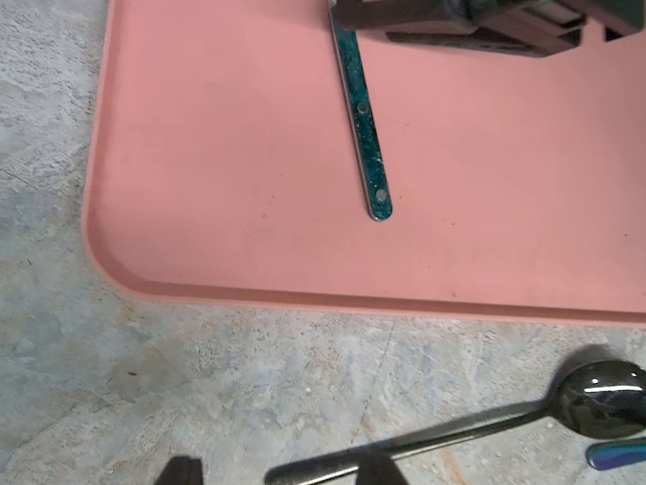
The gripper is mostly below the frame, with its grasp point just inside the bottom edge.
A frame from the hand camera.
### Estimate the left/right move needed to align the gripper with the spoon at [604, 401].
Right: 16.4 cm.

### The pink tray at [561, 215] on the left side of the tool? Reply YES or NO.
NO.

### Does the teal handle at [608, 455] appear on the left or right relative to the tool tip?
Right.

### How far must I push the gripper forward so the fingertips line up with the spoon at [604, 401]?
9.7 cm.

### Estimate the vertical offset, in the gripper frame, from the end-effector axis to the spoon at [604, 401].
Down: 8.6 cm.

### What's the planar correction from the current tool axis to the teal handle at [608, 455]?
Right: 17.5 cm, then down: 12.0 cm.

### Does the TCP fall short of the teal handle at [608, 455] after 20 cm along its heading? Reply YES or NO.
NO.

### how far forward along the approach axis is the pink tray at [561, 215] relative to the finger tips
16.8 cm.

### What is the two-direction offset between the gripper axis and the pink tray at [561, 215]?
Right: 16.4 cm, then down: 2.2 cm.

